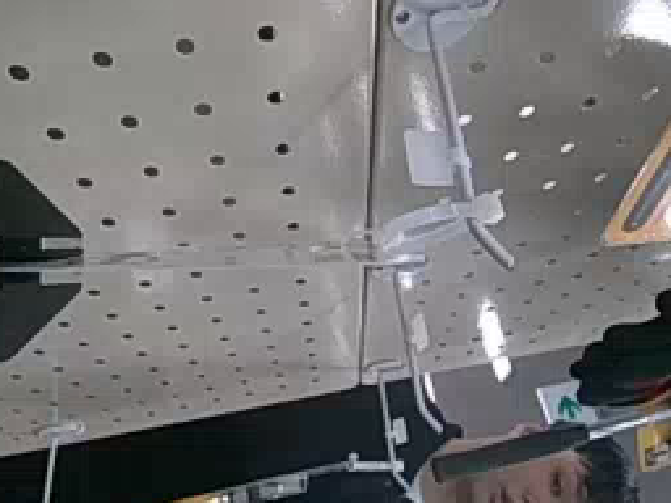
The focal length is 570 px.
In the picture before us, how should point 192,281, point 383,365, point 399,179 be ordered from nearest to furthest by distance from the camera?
point 399,179 < point 192,281 < point 383,365

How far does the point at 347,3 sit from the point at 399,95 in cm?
5.0

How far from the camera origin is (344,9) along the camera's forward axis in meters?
0.199

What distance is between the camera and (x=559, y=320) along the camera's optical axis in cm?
48.2

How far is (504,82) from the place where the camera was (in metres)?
0.242

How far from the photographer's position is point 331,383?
0.505 m

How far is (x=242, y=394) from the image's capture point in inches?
18.98

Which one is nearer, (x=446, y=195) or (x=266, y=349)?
(x=446, y=195)

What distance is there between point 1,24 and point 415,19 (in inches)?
5.43

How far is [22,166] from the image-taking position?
0.745ft

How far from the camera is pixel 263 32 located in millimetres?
200

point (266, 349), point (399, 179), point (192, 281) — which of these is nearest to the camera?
point (399, 179)

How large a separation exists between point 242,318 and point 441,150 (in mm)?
231

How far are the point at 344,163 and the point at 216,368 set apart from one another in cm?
22.8

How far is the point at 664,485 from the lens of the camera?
1799mm

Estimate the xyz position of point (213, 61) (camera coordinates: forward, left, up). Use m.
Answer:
(0.206, 0.044, 0.069)

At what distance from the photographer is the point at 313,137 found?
0.247m

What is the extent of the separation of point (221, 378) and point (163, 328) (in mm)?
99

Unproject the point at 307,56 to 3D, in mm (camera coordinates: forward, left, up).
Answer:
(212, 10, 72)

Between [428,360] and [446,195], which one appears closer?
[446,195]

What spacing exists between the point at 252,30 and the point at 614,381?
24.7 cm

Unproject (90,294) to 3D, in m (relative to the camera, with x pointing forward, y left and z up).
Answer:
(0.313, 0.138, -0.024)
